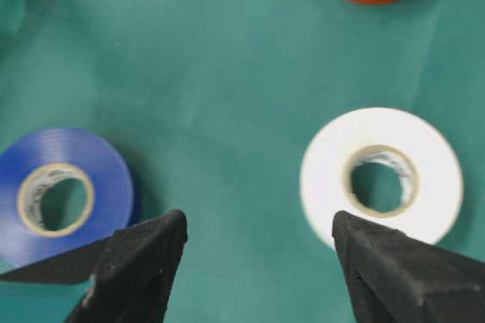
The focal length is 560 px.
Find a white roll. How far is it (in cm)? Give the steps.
Pixel: (391, 137)
Edge pixels: (300, 179), (460, 173)
Apparent size = sqrt((460 - 300)^2 + (179 - 173)^2) = 160 px
True size ≈ 7.7 cm
Depth = focal length * true size / apparent size = 560 * 7.7 / 160 = 26.9 cm
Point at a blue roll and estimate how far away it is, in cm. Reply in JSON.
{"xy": [50, 156], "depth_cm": 27.7}
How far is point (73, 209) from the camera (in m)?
0.289
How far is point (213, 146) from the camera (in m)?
0.295
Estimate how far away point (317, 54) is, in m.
0.307
